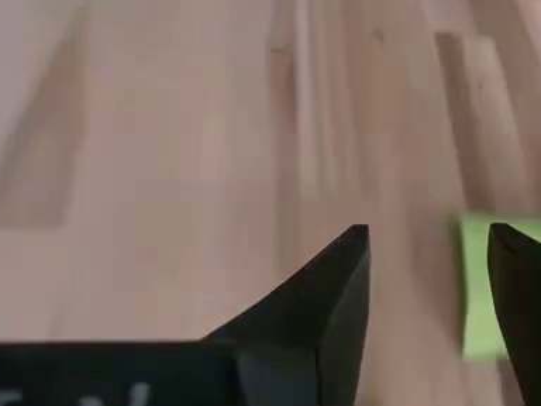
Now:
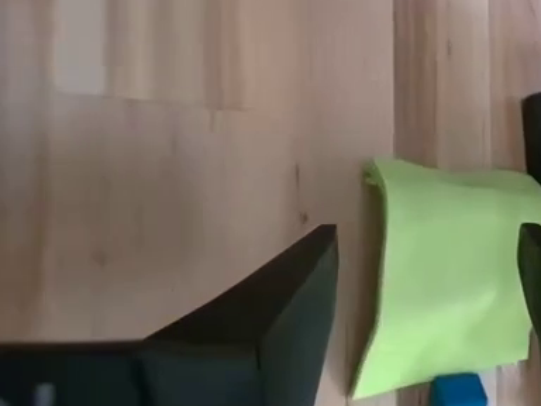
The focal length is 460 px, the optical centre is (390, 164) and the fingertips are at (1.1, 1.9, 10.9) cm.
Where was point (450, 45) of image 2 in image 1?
[493, 150]
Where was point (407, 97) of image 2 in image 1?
[470, 181]
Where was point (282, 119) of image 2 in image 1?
[398, 196]
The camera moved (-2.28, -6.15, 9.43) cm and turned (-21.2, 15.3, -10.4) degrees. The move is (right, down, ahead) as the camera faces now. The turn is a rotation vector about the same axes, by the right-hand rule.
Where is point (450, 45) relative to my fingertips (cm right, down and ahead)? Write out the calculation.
In image 1: (493, 150)
Lens distortion: small
Without the rotation = (493, 150) rotated by (21.2, -15.3, 10.4) degrees = (388, -19)
Shift in y = -19 - 45 = -64 px
Pixels from centre = -19 - 164 = -183 px
Depth = (focal length · move down - pixels from centre · move ahead) / shift = (460 · (-6.15) - (-183) · 9.43) / (-64) = (-2829 - (-1725.69)) / (-64) = -1103.31 / (-64) = 17.2 cm
Right of the camera = (x - centre x) · depth / focal length = (450 - 390) · 17.2 / 460 = 2.2 cm
Down from the camera = (y - centre y) · depth / focal length = (45 - 164) · 17.2 / 460 = -4.4 cm
From the fingertips = (right, down, depth) - fingertips = (2.2, -4.4, 17.2) - (1.1, 1.9, 10.9) = (1.1, -6.3, 6.3) cm
Between the fingers? no
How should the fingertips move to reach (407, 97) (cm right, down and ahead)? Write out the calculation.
In image 1: (470, 181)
Lens distortion: small
Without the rotation = (470, 181) rotated by (21.2, -15.3, 10.4) degrees = (358, 9)
Shift in y = 9 - 97 = -88 px
Pixels from centre = 9 - 164 = -155 px
Depth = (focal length · move down - pixels from centre · move ahead) / shift = (460 · (-6.15) - (-155) · 9.43) / (-88) = (-2829 - (-1461.65)) / (-88) = -1367.35 / (-88) = 15.5 cm
Right of the camera = (x - centre x) · depth / focal length = (407 - 390) · 15.5 / 460 = 0.6 cm
Down from the camera = (y - centre y) · depth / focal length = (97 - 164) · 15.5 / 460 = -2.3 cm
From the fingertips = (right, down, depth) - fingertips = (0.6, -2.3, 15.5) - (1.1, 1.9, 10.9) = (-0.5, -4.2, 4.6) cm
Between the fingers? no
